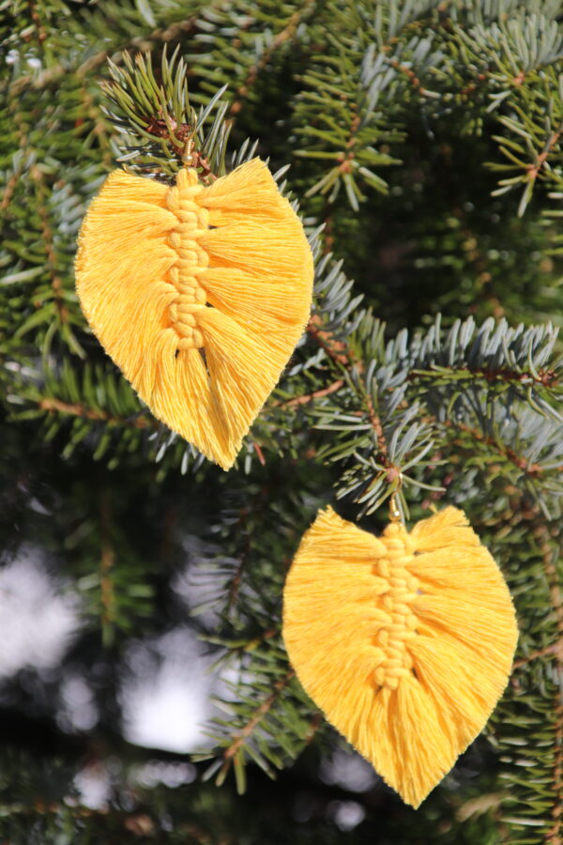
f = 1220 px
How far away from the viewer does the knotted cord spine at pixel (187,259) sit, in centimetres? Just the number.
27.9
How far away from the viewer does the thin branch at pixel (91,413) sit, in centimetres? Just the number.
36.1
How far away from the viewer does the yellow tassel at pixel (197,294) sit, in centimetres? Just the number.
28.1
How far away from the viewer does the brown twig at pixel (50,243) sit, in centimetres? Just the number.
33.4
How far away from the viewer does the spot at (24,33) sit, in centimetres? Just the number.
33.4
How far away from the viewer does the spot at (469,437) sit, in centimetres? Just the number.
33.0
